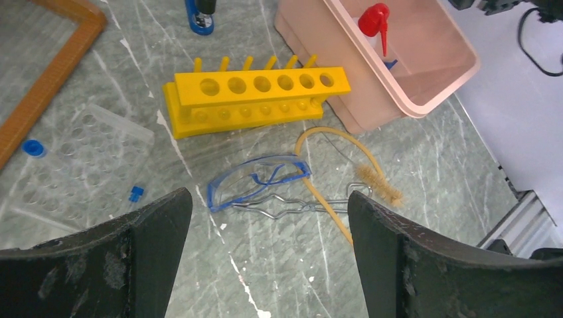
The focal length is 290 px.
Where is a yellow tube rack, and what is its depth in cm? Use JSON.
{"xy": [222, 101], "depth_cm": 31.7}
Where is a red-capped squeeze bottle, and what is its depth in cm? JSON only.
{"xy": [372, 22], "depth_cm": 39.1}
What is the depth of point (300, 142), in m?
0.44
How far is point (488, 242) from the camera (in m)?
0.54
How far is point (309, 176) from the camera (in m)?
0.44
